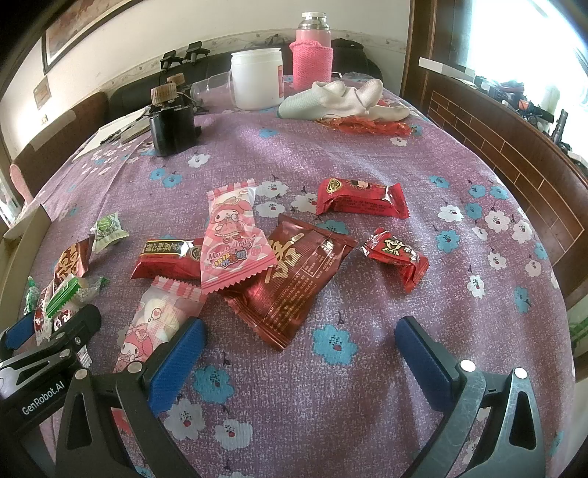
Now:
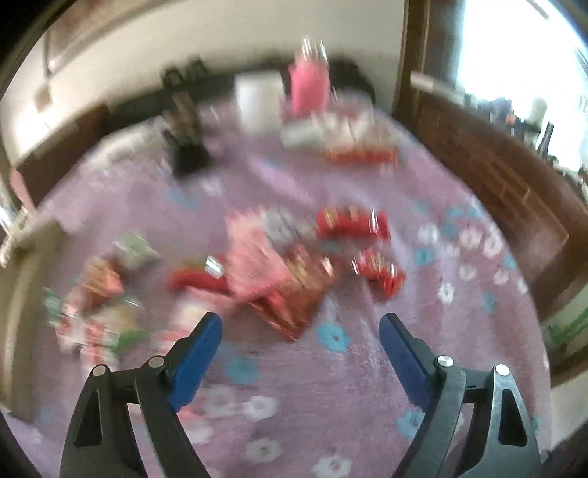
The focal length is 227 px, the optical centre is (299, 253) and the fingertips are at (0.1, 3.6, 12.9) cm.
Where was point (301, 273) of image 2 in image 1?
[292, 258]
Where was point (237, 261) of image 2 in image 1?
[212, 243]
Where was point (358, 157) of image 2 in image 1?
[365, 128]
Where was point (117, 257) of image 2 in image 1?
[89, 241]
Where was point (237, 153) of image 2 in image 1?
[229, 126]
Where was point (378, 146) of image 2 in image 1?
[388, 116]
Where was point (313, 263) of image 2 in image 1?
[309, 245]
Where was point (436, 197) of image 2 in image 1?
[457, 173]
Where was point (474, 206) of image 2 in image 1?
[499, 186]
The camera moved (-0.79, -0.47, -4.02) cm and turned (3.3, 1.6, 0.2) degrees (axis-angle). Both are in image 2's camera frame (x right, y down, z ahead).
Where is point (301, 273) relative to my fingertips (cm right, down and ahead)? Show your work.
Same point in image 1: (292, 258)
Lens distortion: small
Without the rotation = (292, 258) rotated by (-3.3, -1.6, -0.2) degrees = (286, 271)
Disparity in x = 286 - 301 = -15 px
Pixels from centre = 286 - 299 = -13 px
Depth = (focal length * move right - pixels from centre * move ahead) / disparity = (227 * (-0.79) - (-13) * (-4.02)) / (-15) = (-179.33 - 52.26) / (-15) = -231.59 / (-15) = 15.4 cm
Right of the camera = (x - centre x) * depth / focal length = (301 - 299) * 15.4 / 227 = 0.1 cm
Down from the camera = (y - centre y) * depth / focal length = (273 - 253) * 15.4 / 227 = 1.4 cm
From the fingertips = (right, down, depth) - fingertips = (0.1, 1.4, 15.4) - (0.1, 3.6, 12.9) = (0.0, -2.2, 2.5) cm
Between the fingers? no
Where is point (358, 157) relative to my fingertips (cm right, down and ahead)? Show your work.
Same point in image 1: (365, 128)
Lens distortion: too large to triangulate
Depth by eye ~ 27.3 cm
Right of the camera ~ 7.6 cm
Down from the camera ~ -12.5 cm
From the fingertips = (right, down, depth) - fingertips = (7.6, -12.5, 27.3) - (0.1, 3.6, 12.9) = (7.5, -16.1, 14.4) cm
Between the fingers? no
